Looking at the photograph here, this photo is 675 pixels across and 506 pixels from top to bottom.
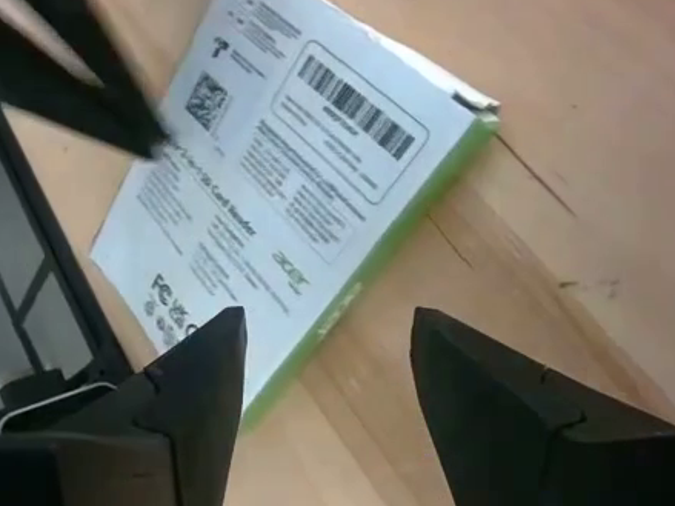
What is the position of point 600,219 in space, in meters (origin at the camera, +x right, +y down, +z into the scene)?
(0.051, -0.007, 0.101)

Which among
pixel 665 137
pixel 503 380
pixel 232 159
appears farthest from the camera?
pixel 232 159

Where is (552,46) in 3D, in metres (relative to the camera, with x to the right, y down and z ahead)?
(0.043, -0.042, 0.104)

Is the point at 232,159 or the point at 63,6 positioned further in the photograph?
the point at 232,159

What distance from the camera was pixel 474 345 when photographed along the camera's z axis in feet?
0.29

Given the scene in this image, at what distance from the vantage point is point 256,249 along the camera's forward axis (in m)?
0.14

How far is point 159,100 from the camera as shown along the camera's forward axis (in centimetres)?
17.6

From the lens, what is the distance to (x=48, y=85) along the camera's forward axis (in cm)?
10.8

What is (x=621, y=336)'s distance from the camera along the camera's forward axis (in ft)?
0.33

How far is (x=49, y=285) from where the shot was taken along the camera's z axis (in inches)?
9.01

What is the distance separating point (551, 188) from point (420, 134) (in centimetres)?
2.9

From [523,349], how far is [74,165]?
0.640 ft

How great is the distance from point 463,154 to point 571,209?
2.4 centimetres

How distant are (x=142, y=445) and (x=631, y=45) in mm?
106

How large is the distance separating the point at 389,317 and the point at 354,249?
0.02 metres

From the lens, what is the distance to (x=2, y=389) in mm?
163

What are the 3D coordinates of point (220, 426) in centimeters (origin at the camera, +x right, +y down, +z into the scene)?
(-1.9, 2.8, 8.0)

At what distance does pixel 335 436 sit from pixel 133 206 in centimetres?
10.1

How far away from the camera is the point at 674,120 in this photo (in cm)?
9.4

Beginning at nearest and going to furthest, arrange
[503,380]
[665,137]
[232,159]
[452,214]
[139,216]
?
[503,380] → [665,137] → [452,214] → [232,159] → [139,216]

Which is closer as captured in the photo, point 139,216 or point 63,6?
point 63,6

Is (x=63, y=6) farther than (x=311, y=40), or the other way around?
(x=311, y=40)

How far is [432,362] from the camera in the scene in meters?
0.10
